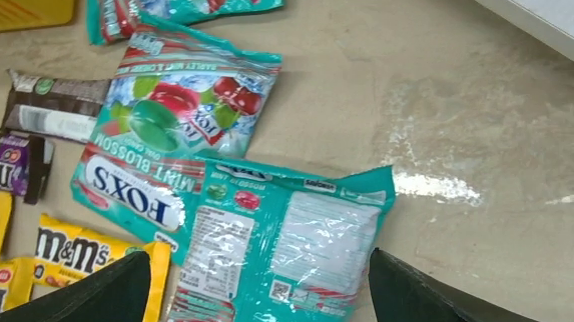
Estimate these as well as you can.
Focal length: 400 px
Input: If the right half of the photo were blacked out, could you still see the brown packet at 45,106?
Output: yes
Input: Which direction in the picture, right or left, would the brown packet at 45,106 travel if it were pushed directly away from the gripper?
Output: left
